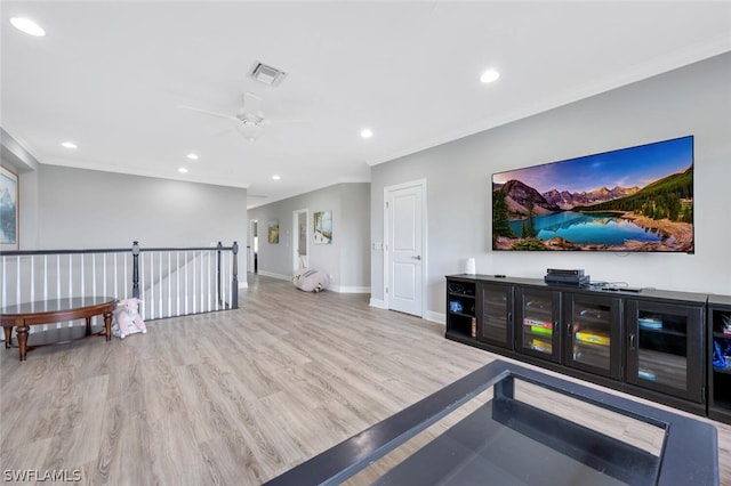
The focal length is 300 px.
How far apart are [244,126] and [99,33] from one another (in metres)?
1.22

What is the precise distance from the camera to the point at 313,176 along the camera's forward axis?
259 inches

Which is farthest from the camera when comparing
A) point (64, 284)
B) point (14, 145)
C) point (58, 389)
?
point (64, 284)

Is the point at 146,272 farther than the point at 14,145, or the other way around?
the point at 146,272

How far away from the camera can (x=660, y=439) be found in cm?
169

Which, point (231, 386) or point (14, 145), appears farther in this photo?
point (14, 145)

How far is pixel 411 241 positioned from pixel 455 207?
912 millimetres

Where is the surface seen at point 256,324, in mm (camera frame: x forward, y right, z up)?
(4078, -1504, -1126)

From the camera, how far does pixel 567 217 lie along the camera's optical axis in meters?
2.84

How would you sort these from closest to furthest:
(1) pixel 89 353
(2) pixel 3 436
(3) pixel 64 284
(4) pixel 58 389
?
(2) pixel 3 436 → (4) pixel 58 389 → (1) pixel 89 353 → (3) pixel 64 284

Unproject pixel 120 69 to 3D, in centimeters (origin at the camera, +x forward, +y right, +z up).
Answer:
(248, -205, 146)

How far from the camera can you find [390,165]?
497cm

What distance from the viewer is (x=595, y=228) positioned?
267cm

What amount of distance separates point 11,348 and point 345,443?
4194 mm

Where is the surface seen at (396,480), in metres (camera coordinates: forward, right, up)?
(1.17, 0.12, -0.94)

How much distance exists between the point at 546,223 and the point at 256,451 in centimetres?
309

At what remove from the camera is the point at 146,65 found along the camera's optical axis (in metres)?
2.44

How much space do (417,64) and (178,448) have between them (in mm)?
3089

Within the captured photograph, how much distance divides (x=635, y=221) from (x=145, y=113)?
4.98 metres

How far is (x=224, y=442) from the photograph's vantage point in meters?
1.67

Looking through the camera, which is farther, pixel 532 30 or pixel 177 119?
pixel 177 119

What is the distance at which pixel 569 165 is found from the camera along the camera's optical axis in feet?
9.32

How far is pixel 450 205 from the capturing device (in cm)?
399
